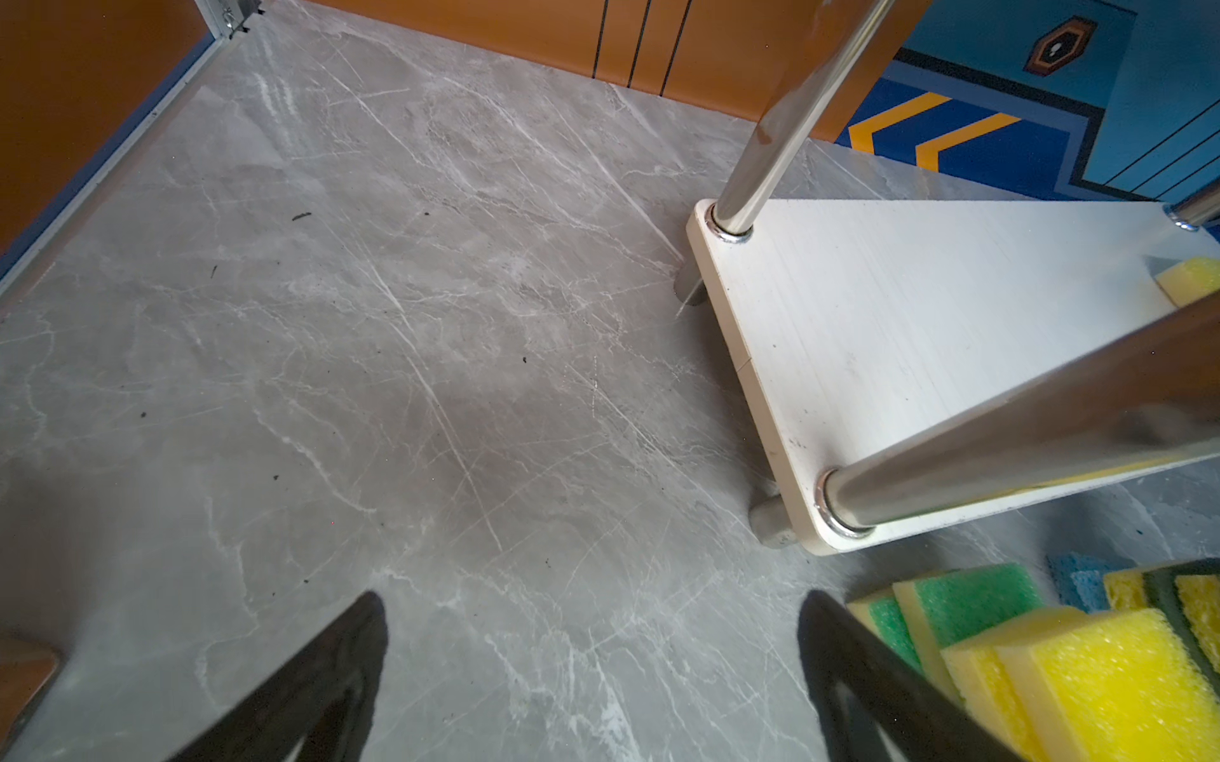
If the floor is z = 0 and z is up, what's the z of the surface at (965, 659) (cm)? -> 5.5 centimetres
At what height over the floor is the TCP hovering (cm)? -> 13.4 centimetres
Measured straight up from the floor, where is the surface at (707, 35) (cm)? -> 4.4 centimetres
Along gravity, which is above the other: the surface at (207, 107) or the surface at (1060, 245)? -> the surface at (1060, 245)
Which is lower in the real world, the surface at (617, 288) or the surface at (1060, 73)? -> the surface at (617, 288)
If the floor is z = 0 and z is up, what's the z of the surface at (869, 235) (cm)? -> 6.5 centimetres
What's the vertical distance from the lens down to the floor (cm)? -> 23.9 centimetres
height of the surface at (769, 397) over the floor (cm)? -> 6.5 centimetres
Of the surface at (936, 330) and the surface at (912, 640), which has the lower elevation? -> the surface at (912, 640)
